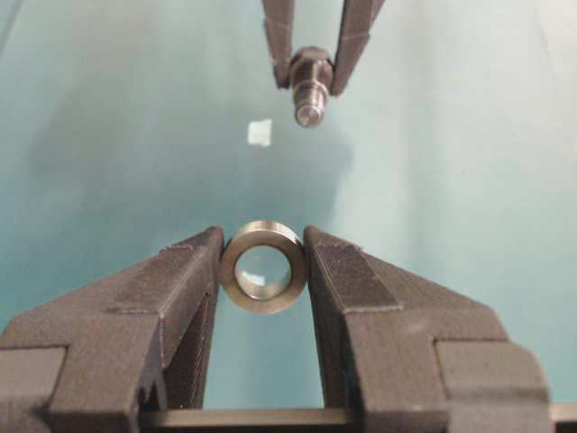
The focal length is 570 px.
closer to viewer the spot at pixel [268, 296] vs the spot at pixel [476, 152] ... The spot at pixel [268, 296]
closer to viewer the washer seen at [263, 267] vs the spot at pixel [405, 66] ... The washer seen at [263, 267]
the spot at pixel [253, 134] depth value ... 28.9 cm
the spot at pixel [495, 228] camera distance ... 28.1 cm
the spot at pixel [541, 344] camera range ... 25.5 cm
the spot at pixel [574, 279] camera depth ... 27.2 cm
